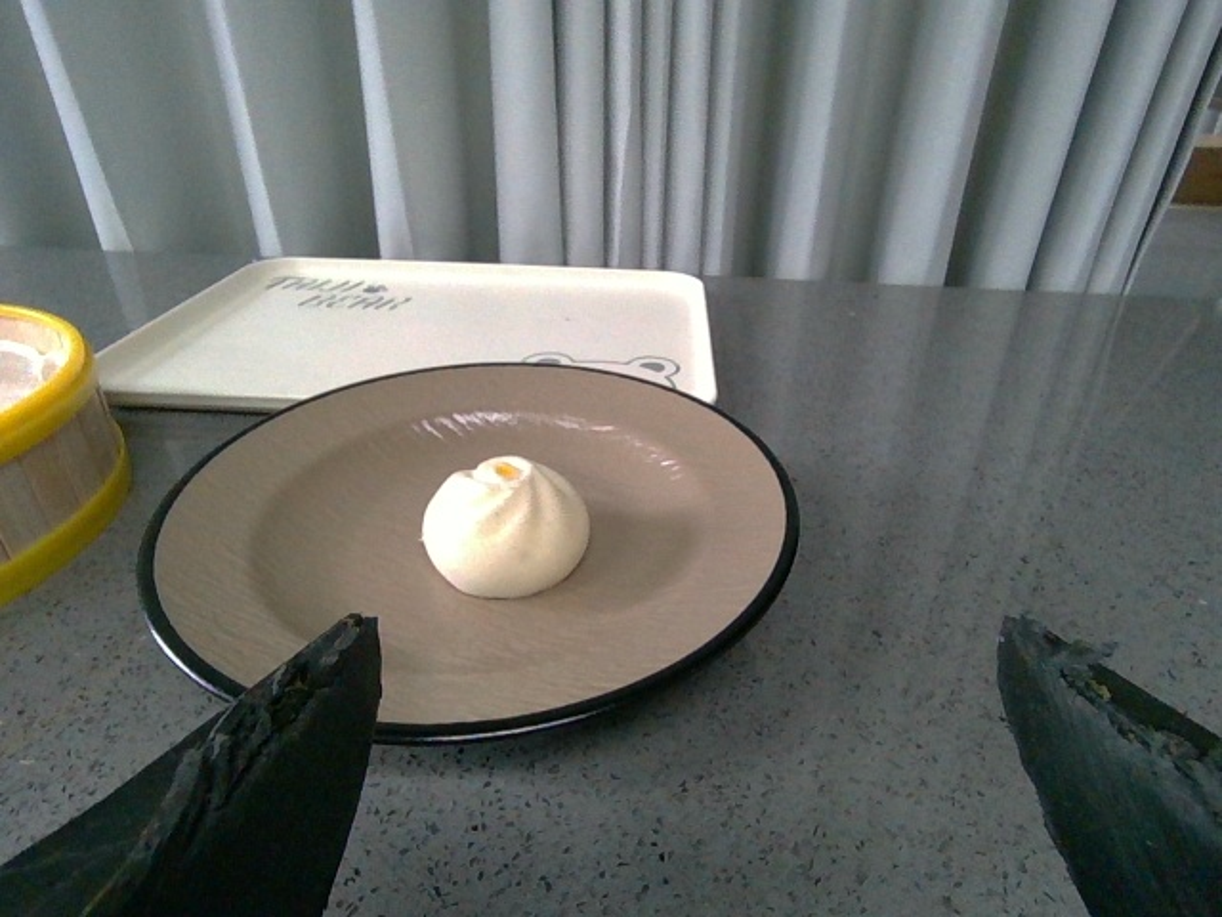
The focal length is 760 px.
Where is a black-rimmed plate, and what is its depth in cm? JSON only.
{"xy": [289, 518], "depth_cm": 28.7}
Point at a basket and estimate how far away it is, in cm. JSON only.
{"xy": [48, 470], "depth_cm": 30.2}
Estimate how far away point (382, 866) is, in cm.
20.3
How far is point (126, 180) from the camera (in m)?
0.69
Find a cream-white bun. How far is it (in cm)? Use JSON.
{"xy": [505, 526], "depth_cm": 25.4}
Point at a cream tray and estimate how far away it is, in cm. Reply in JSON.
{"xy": [413, 325], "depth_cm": 55.9}
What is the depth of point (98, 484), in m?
0.33
